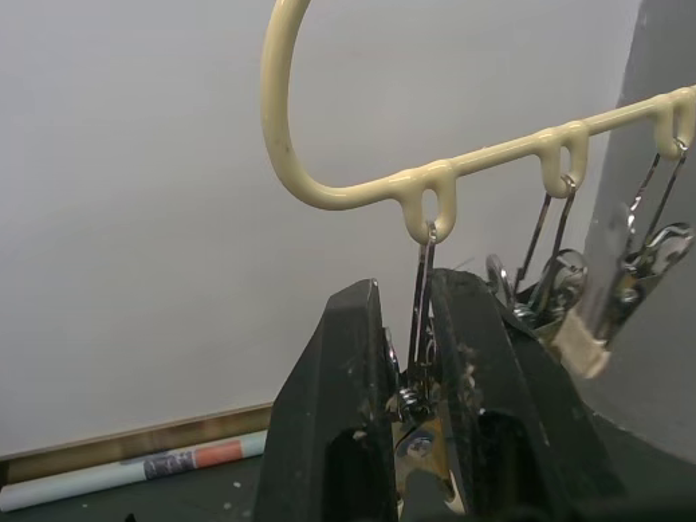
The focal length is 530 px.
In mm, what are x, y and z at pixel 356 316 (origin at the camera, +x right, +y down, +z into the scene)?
(2, 9, 88)

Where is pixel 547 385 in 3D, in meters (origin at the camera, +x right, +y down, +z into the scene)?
(0.027, 0.017, 0.069)

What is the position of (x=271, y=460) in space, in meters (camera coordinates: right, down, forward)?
(-0.009, 0.025, 0.065)

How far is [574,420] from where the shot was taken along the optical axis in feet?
0.213

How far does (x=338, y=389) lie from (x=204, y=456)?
110.9 cm

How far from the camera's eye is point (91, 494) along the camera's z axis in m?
1.013

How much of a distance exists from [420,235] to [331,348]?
5.1 centimetres

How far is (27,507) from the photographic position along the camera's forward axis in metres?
0.985

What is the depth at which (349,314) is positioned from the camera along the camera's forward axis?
0.088 m

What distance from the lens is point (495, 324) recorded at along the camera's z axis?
0.257ft

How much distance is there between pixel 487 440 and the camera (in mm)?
65

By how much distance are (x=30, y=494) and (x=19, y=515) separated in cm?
3.8

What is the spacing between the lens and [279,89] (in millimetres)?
104

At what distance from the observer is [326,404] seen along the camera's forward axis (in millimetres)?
70

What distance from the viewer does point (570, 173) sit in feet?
0.487

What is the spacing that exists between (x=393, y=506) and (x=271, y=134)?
72 mm
